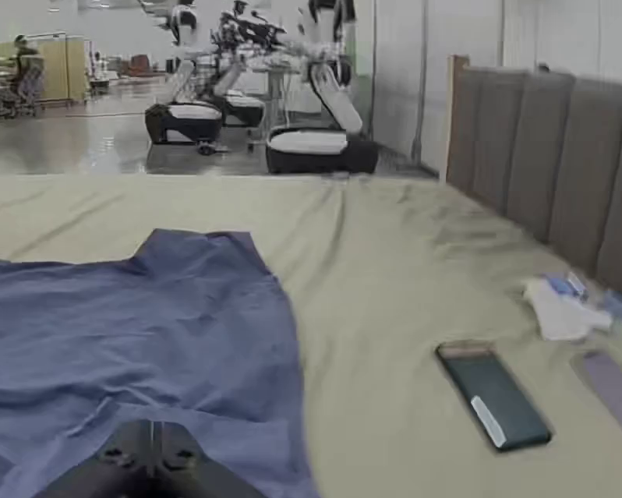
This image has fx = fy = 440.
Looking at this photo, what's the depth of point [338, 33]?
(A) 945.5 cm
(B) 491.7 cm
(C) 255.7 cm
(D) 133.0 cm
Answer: C
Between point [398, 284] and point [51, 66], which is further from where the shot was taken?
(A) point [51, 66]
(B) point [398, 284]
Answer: A
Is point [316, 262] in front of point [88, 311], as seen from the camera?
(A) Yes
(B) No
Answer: B
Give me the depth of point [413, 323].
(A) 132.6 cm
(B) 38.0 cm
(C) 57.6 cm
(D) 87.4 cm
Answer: C
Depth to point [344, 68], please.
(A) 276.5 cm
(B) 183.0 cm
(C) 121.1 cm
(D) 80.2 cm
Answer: A
